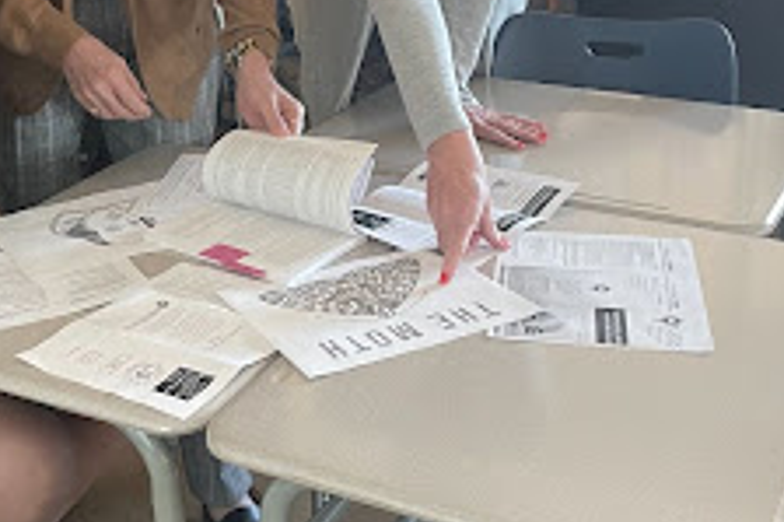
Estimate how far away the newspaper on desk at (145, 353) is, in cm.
122.7
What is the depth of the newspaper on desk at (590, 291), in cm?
131.7
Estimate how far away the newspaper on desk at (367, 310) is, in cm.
129.0
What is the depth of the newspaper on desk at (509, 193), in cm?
153.9
